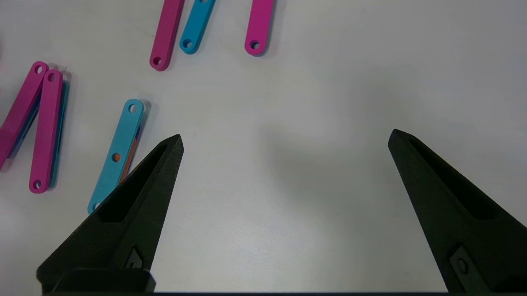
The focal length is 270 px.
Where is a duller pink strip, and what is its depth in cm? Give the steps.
Position in the image: (260, 17)
Endpoints: (247, 25), (270, 29)
Apparent span = √((270 − 247)² + (29 − 25)²) = 23 px
Real span ≈ 2.2 cm
Distance from the camera = focal length × real span ÷ apparent span = 270 × 2.2 ÷ 23 = 25.8 cm
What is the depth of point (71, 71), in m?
0.291
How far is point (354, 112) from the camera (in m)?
0.241
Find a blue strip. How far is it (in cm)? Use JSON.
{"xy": [202, 19], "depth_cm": 26.7}
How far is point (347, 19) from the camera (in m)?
0.254
